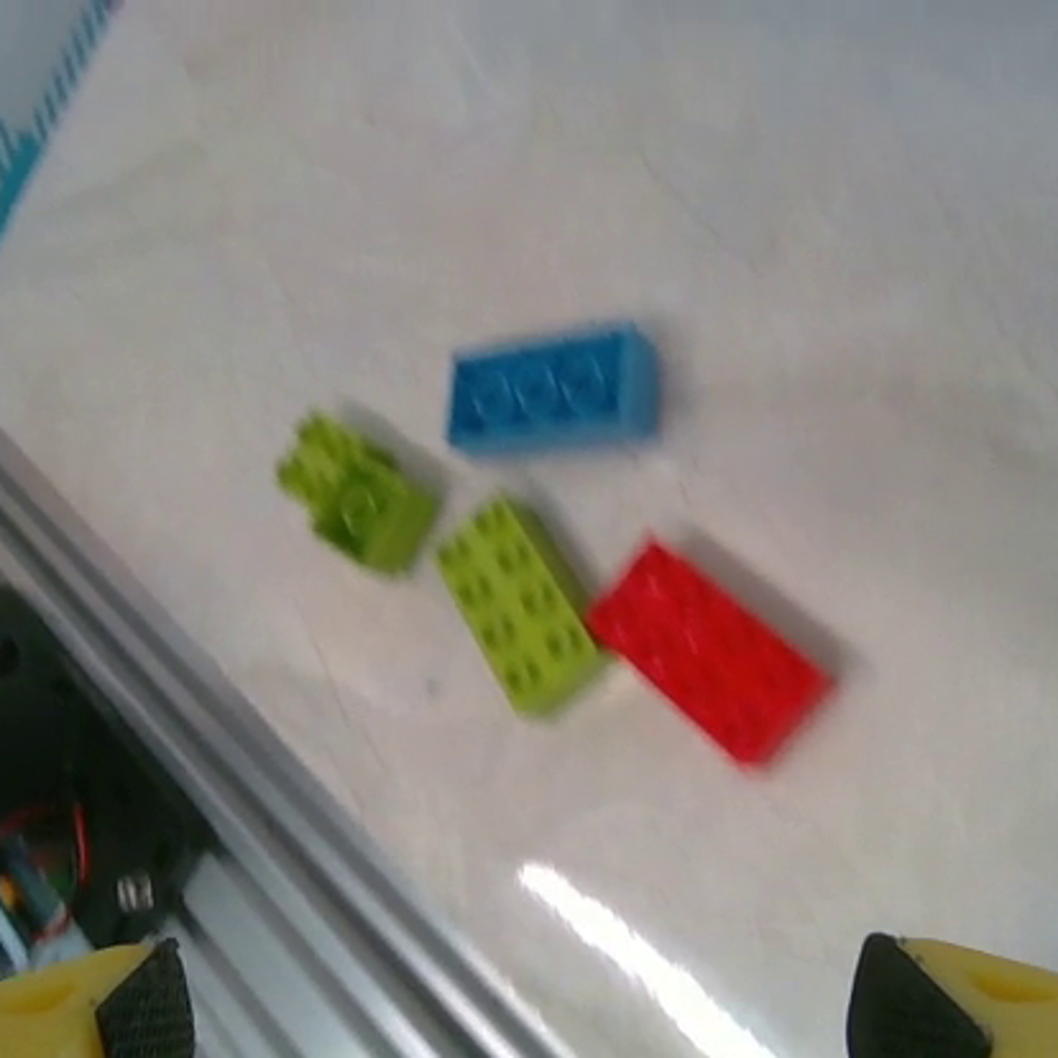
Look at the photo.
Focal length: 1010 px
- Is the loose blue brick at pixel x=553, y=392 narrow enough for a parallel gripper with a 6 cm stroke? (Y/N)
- Y
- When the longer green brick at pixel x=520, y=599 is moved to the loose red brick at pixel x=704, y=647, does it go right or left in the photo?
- right
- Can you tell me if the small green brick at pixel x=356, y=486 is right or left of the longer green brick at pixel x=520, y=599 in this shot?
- left
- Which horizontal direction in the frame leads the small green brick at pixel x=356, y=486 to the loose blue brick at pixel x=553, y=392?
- right
